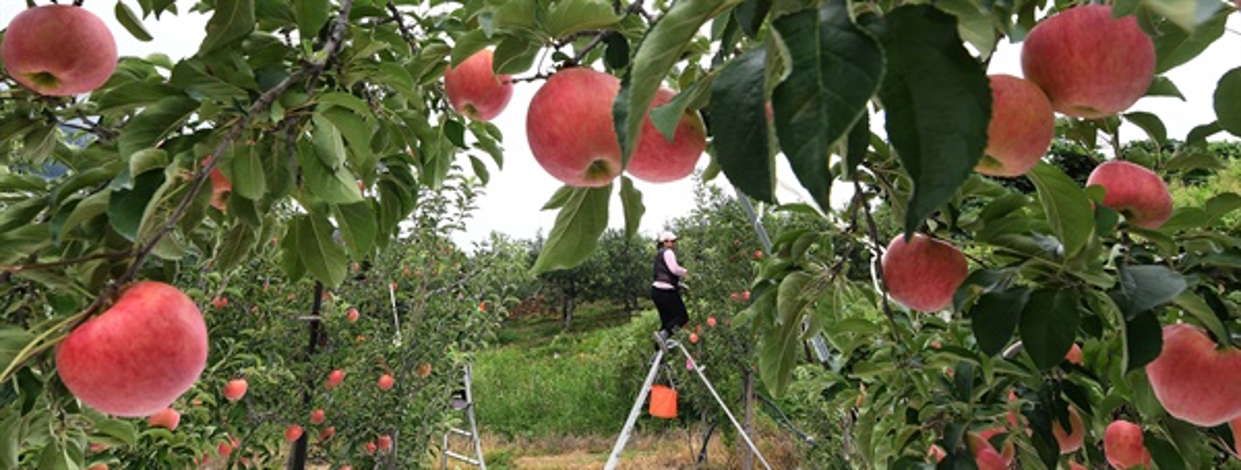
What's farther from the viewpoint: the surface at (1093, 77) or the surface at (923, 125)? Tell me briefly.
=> The surface at (1093, 77), I'd say.
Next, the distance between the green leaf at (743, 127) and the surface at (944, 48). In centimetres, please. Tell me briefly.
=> Roughly 12.0cm.
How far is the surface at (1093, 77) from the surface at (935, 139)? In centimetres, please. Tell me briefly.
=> About 41.2cm.
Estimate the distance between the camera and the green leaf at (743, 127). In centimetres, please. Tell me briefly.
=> Estimated at 53.5cm.
